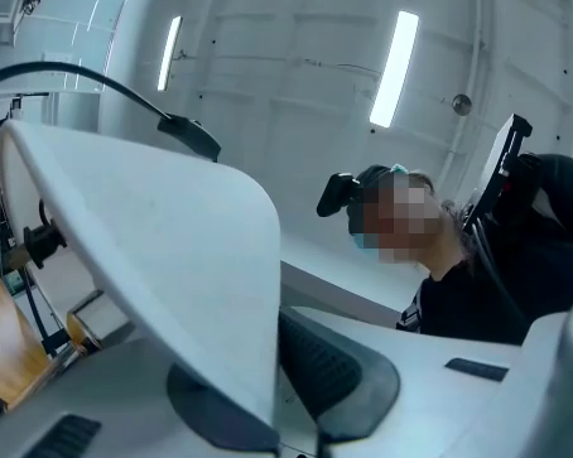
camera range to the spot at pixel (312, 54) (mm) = 1842
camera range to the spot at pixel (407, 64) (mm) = 1052
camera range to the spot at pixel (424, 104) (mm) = 1581
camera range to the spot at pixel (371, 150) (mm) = 2071
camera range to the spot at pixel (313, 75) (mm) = 1944
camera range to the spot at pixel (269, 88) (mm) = 2197
